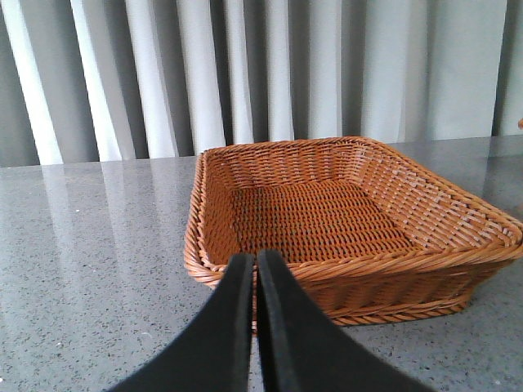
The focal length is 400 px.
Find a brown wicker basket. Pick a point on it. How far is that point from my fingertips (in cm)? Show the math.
Where the fingertips would meet: pixel (259, 294), depth ≈ 11.6 cm
Brown wicker basket: pixel (208, 204), depth ≈ 37.2 cm
Ahead = object depth - fingertip depth = 37.2 - 11.6 = 25.6 cm
Right of the fingertips ≈ -4.8 cm
Down from the fingertips ≈ -1.0 cm
Straight-line distance = √(ahead² + right² + down²) = √(25.6² + (-4.8)² + (-1.0)²) = 26.1 cm
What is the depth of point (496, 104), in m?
0.736
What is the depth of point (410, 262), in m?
0.244
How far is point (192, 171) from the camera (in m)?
0.657
